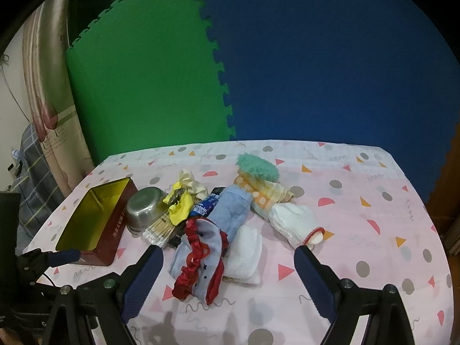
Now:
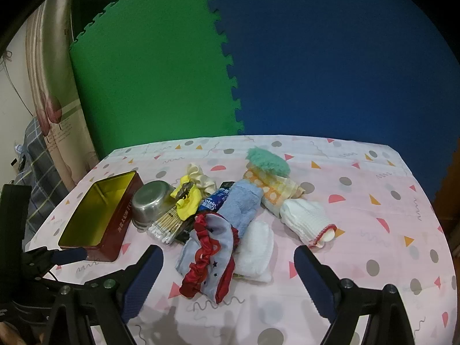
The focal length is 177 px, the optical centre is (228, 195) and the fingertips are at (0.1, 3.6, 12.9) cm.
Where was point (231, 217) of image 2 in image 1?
[220, 222]
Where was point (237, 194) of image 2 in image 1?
[227, 199]
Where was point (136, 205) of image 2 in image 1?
[131, 211]
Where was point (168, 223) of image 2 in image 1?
[161, 228]
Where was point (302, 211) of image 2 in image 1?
[290, 215]
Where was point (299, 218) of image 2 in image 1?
[287, 222]
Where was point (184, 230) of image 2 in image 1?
[176, 235]
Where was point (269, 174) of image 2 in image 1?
[258, 179]
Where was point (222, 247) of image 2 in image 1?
[212, 251]
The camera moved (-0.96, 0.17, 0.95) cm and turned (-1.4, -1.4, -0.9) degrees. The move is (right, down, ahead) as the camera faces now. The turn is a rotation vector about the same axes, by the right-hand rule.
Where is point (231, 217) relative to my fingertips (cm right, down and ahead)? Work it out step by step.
Same point in image 1: (220, 222)
Lens distortion: small
Without the rotation = (220, 222) rotated by (1.4, 1.4, 0.9) degrees = (224, 217)
Shift in x = 224 - 231 = -7 px, too small to triangulate
Depth by eye ≈ 26.5 cm
Right of the camera = (x - centre x) × depth / focal length = (231 - 228) × 26.5 / 177 = 0.4 cm
Down from the camera = (y - centre y) × depth / focal length = (217 - 195) × 26.5 / 177 = 3.3 cm
Offset = (right, down, depth) - fingertips = (0.4, 3.3, 26.5) - (0.1, 3.6, 12.9) = (0.3, -0.3, 13.6) cm
Between the fingers? no
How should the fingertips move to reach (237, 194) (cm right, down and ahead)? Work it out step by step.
Same point in image 1: (227, 199)
Lens distortion: small
Without the rotation = (227, 199) rotated by (1.4, 1.4, 0.9) degrees = (231, 195)
Shift in x = 231 - 237 = -6 px, too small to triangulate
Depth by eye ≈ 28.7 cm
Right of the camera = (x - centre x) × depth / focal length = (237 - 228) × 28.7 / 177 = 1.5 cm
Down from the camera = (y - centre y) × depth / focal length = (194 - 195) × 28.7 / 177 = -0.2 cm
Offset = (right, down, depth) - fingertips = (1.5, -0.2, 28.7) - (0.1, 3.6, 12.9) = (1.4, -3.8, 15.8) cm
Between the fingers? no
